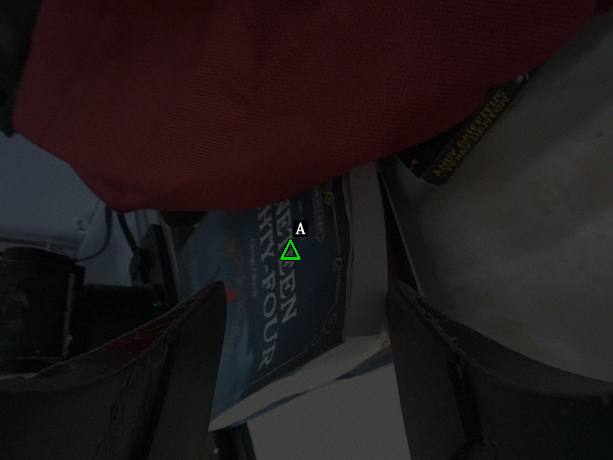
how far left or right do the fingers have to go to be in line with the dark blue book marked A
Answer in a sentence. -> Measured sideways from the fingers, the position of the dark blue book marked A is 9 mm to the left.
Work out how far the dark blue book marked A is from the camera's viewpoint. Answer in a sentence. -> The dark blue book marked A is at a depth of 195 mm.
